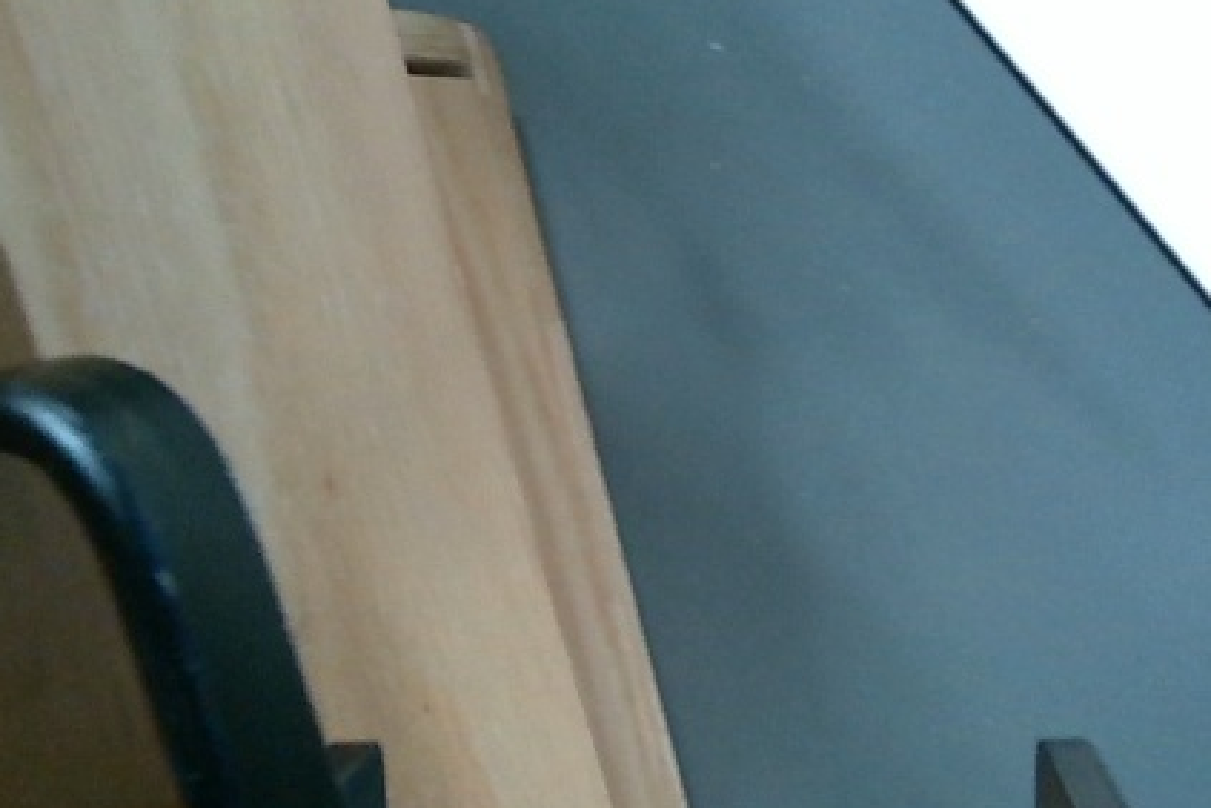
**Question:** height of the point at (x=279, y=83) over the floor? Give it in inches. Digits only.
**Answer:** 7.5

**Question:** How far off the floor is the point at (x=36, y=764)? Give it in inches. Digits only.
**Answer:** 10.6

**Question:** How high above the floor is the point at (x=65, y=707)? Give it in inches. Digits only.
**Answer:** 10.4

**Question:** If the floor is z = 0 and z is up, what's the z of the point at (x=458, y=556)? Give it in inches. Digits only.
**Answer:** 7.2

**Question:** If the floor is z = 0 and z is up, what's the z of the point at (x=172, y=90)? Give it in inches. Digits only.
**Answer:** 8.4

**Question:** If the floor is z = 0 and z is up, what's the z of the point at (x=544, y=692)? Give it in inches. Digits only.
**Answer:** 6.8

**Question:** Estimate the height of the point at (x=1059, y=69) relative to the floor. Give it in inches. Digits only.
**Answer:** 0.0

